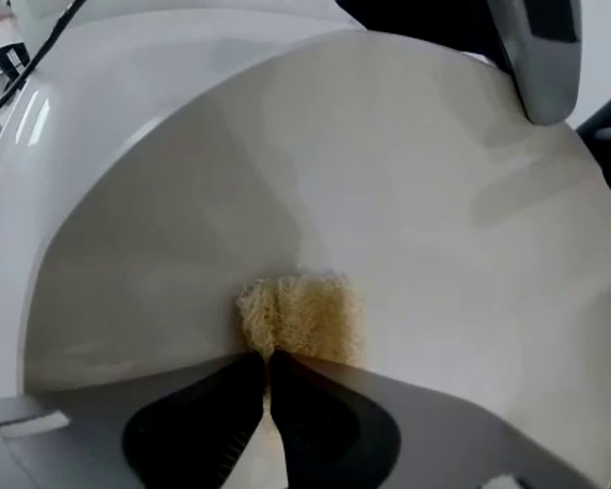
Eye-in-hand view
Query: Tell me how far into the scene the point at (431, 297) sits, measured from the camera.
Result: Roughly 12cm.
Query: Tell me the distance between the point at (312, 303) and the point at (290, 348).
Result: Roughly 3cm.
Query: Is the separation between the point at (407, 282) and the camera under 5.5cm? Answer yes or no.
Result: No.
